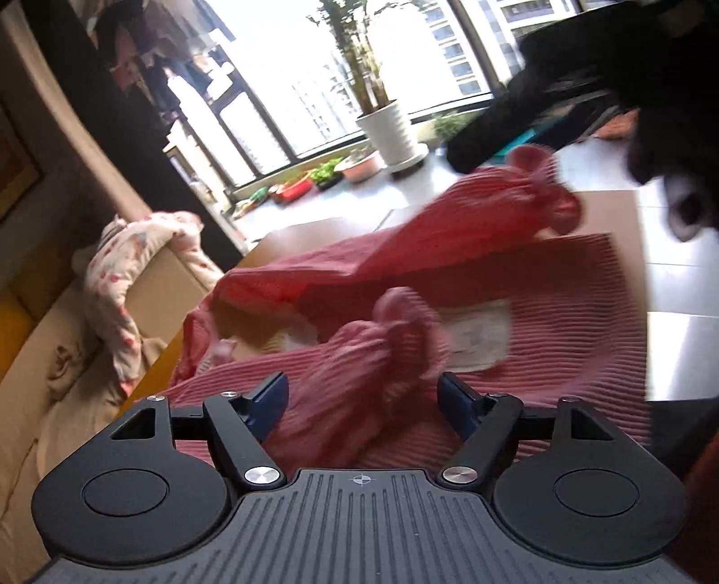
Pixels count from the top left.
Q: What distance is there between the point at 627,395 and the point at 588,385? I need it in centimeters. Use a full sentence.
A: The distance separating the point at 627,395 and the point at 588,385 is roughly 2 cm.
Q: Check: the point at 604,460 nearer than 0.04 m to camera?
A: No.
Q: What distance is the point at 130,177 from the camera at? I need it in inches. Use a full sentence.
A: The point at 130,177 sits 40 in from the camera.
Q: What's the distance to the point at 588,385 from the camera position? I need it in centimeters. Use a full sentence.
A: The range from the camera to the point at 588,385 is 13 cm.
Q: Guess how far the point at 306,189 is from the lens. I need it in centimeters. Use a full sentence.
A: The point at 306,189 is at a depth of 259 cm.
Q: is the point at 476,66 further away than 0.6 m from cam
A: Yes.
